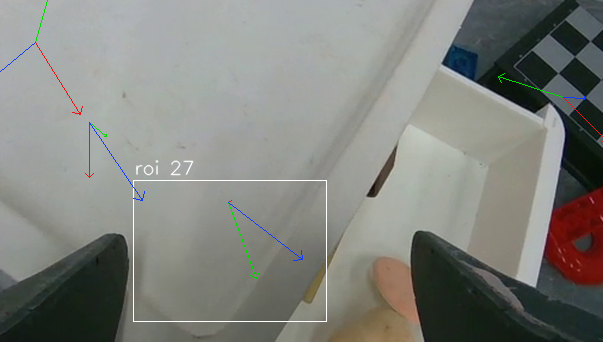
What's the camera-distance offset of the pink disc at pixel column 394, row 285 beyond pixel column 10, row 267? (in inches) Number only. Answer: 7.5
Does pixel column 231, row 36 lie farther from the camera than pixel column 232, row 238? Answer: Yes.
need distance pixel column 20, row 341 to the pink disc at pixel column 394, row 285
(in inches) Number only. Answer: 10.5
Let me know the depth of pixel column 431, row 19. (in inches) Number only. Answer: 9.0
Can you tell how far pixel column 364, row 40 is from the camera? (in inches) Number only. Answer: 8.9
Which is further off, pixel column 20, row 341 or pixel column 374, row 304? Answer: pixel column 374, row 304
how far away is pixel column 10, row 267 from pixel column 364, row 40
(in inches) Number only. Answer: 6.4
